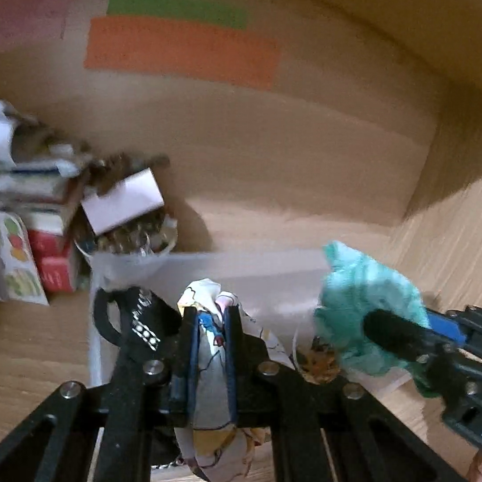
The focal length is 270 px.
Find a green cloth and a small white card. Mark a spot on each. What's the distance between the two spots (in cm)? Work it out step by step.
Green cloth: pixel (364, 311), depth ≈ 11.7 cm
Small white card: pixel (125, 204), depth ≈ 23.0 cm
Gap in the image plane ≈ 16.7 cm
Depth gap = 23.0 − 11.7 = 11.3 cm
Straight-line distance = √(gap in the image plane² + depth gap²) = √(16.7² + 11.3²) = 20.2 cm
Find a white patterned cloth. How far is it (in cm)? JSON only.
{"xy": [214, 385], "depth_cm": 8.4}
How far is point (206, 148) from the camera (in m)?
0.289
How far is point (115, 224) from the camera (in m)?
0.235
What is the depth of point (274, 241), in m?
0.386
